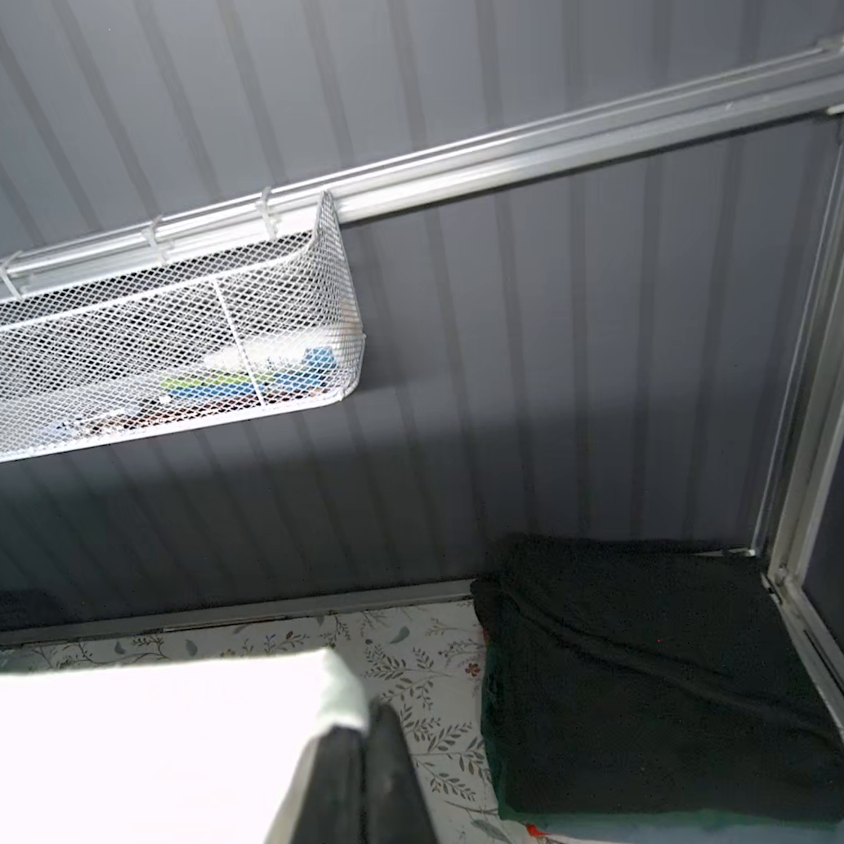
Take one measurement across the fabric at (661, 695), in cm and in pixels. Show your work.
Physical size ≈ 23.2 cm
Opposite edges: (659, 813), (665, 543)
Apparent size = sqrt((665 - 659)^2 + (813 - 543)^2) = 270 px
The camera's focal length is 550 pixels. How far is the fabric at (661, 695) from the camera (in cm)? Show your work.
Distance from the camera = focal length * physical size / apparent size = 550 * 23.2 / 270 = 47.3 cm
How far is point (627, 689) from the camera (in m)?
0.451
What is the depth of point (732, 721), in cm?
41.5
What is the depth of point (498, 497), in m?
0.617
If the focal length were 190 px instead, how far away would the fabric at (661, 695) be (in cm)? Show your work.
Distance from the camera = focal length * physical size / apparent size = 190 * 23.2 / 270 = 16.3 cm
